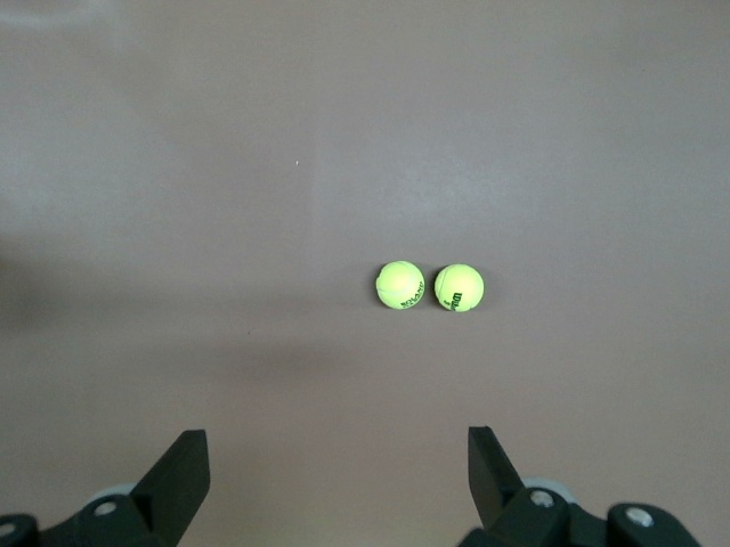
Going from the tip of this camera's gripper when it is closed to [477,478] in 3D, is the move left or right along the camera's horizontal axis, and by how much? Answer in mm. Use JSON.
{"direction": "right", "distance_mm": 46}

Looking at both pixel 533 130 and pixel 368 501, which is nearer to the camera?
pixel 533 130

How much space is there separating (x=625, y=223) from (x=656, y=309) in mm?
139

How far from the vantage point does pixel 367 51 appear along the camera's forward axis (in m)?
0.616

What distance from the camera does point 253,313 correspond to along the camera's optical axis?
657mm

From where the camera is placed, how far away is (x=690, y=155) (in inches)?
24.96

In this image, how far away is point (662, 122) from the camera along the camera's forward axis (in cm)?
62.9

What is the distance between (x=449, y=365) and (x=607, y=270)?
10.74 inches

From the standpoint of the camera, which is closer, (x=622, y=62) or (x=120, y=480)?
(x=622, y=62)

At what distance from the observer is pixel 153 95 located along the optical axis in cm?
62.2

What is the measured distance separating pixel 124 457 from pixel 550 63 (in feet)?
2.844

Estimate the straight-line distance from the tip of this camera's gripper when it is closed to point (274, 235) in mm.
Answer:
510

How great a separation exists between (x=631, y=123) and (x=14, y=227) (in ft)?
2.981

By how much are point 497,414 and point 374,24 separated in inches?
23.59

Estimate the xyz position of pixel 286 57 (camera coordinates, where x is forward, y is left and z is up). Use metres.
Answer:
(0.617, 0.114, 0.307)

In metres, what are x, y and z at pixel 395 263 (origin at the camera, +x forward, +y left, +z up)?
(0.605, -0.037, 0.016)

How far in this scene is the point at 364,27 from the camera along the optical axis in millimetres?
613

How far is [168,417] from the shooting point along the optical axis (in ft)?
2.214

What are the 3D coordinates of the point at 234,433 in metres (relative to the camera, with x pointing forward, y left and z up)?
(0.678, 0.206, -0.244)

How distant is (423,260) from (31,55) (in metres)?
0.625

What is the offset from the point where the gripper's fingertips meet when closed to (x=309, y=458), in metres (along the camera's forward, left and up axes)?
(0.519, 0.080, -0.225)

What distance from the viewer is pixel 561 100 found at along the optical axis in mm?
625

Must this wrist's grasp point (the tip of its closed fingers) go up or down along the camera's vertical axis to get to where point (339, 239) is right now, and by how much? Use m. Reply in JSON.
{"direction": "up", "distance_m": 0.112}

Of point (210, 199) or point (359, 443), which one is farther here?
point (359, 443)

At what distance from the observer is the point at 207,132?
628mm
